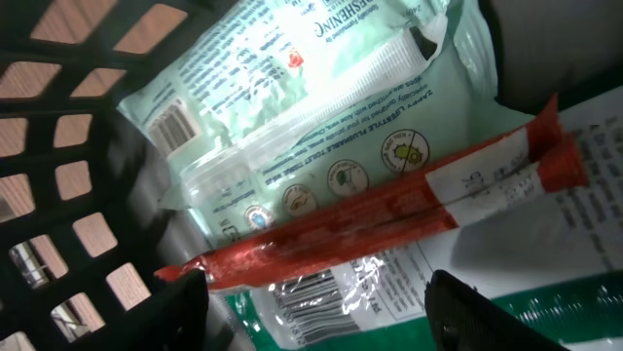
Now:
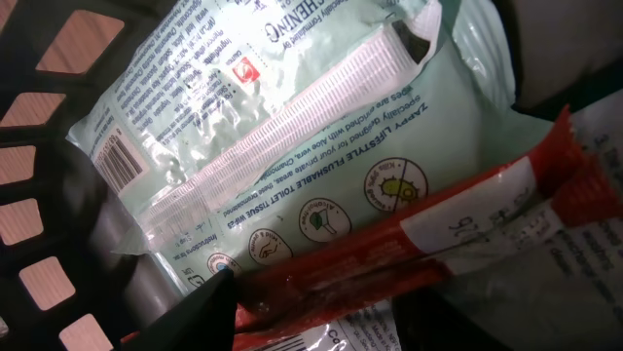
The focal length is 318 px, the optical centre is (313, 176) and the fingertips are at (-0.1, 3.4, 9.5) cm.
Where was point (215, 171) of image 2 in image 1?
[258, 137]
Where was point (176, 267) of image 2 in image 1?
[212, 220]
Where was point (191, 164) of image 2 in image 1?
[238, 131]
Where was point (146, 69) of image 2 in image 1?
[210, 52]
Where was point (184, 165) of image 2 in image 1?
[232, 132]
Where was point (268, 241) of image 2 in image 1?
[300, 194]
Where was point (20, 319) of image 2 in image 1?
[74, 262]
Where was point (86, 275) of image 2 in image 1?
[125, 230]
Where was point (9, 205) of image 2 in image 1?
[66, 165]
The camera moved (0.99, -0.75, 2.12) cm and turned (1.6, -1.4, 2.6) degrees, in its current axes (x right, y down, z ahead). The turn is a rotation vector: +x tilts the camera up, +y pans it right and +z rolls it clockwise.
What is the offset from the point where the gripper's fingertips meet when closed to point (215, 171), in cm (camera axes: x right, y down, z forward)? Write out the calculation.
Match in image 1: (258, 137)
Lens distortion: small
Corrected for the turn = (258, 137) rotated by (-1.6, 1.4, -2.6) degrees = (265, 148)
Disparity in x = 265 - 215 = 50 px
Pixels from centre = 265 - 313 = -48 px
Depth = (focal length * move right - pixels from centre * move ahead) / disparity = (318 * 0.99 - (-48) * 2.12) / 50 = (314.82 - (-101.76)) / 50 = 416.58 / 50 = 8.3 cm
Right of the camera = (x - centre x) * depth / focal length = (215 - 313) * 8.3 / 318 = -2.6 cm
Down from the camera = (y - centre y) * depth / focal length = (171 - 176) * 8.3 / 318 = -0.1 cm
From the fingertips = (right, down, depth) - fingertips = (-2.6, -0.1, 8.3) - (-0.1, 3.4, 9.5) = (-2.5, -3.5, -1.2) cm
If I closed now, would that point be between the fingertips? no
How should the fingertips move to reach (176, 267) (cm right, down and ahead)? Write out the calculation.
Match in image 1: (212, 220)
Lens distortion: small
Corrected for the turn = (212, 220) rotated by (-1.6, 1.4, -2.6) degrees = (222, 233)
Disparity in x = 222 - 176 = 46 px
Pixels from centre = 222 - 313 = -91 px
Depth = (focal length * move right - pixels from centre * move ahead) / disparity = (318 * 0.99 - (-91) * 2.12) / 46 = (314.82 - (-192.92)) / 46 = 507.74 / 46 = 11.0 cm
Right of the camera = (x - centre x) * depth / focal length = (176 - 313) * 11.0 / 318 = -4.7 cm
Down from the camera = (y - centre y) * depth / focal length = (267 - 176) * 11.0 / 318 = 3.1 cm
From the fingertips = (right, down, depth) - fingertips = (-4.7, 3.1, 11.0) - (-0.1, 3.4, 9.5) = (-4.6, -0.3, 1.5) cm
If I closed now, would that point be between the fingertips? maybe
